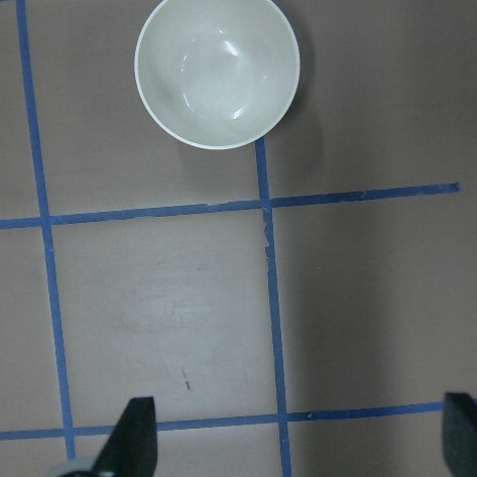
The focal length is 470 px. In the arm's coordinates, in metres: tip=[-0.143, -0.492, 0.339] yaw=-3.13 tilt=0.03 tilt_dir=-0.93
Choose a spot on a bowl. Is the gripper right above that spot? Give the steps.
Bowl: at (218, 55)
Spot straight below the gripper: (277, 263)
Gap right in the image ≈ -0.059 m
Gap up in the image ≈ 0.220 m
Image right, in the arm's axes = (cos(yaw), sin(yaw)) = (cos(-3.13), sin(-3.13)) = (-1.000, -0.012)
Image up, in the arm's axes = (-sin(yaw), cos(yaw)) = (0.012, -1.000)
Move = gap right × image right + gap up × image up = -0.059 × (-1.000, -0.012) + 0.220 × (0.012, -1.000) = (0.062, -0.219) m
Goal = tip + move = (-0.143, -0.492) + (0.062, -0.219) = (-0.081, -0.711) m
Length of the move = √(0.062² + (-0.219)²) = 0.228 m
Lined up (within 0.02 m)? 0.228 ≥ 0.02, so no
